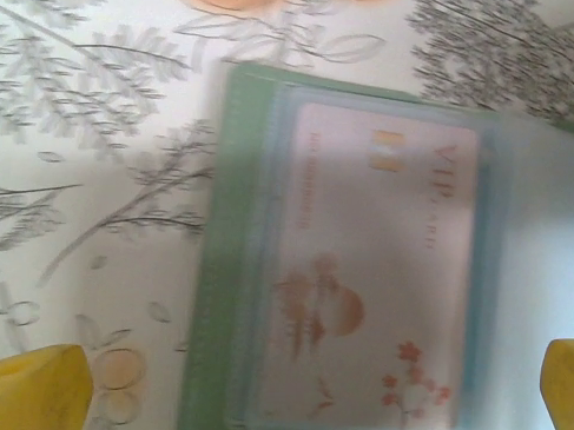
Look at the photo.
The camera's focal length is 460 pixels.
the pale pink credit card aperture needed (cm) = 5.8
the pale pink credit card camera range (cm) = 13.5
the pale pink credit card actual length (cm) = 9.2
